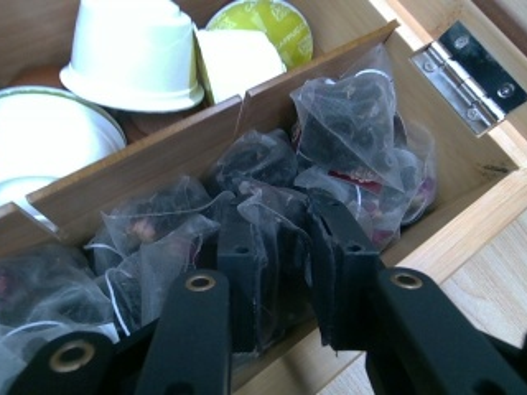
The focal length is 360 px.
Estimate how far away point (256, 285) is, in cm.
7.6
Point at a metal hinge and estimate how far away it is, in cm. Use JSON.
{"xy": [485, 94], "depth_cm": 13.0}
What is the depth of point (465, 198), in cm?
13.0
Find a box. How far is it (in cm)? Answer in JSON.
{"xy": [498, 168], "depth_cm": 12.7}
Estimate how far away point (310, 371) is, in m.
0.087
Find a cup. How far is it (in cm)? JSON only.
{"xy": [130, 71], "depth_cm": 11.8}
